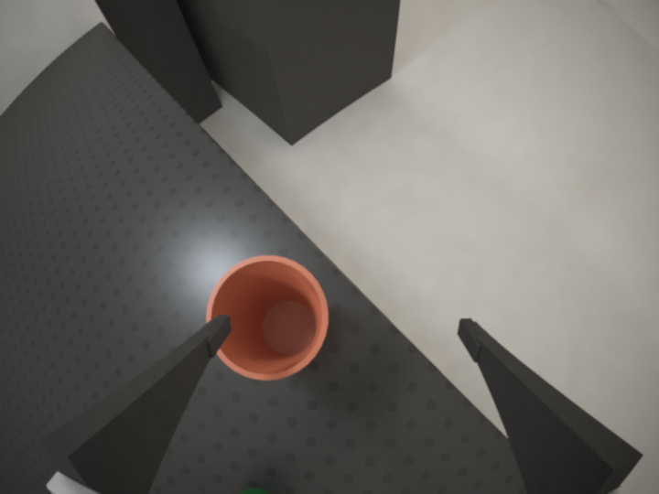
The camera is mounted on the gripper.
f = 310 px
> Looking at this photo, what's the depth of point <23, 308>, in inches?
It's 9.6 inches away.
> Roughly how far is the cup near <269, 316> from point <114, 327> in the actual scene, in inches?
Roughly 6.0 inches.
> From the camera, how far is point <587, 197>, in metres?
It's about 1.014 metres away.
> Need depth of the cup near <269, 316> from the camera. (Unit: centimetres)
I'd estimate 22.8 centimetres.
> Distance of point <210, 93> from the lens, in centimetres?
Approximately 113.1 centimetres.
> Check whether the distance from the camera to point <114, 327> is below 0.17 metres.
no
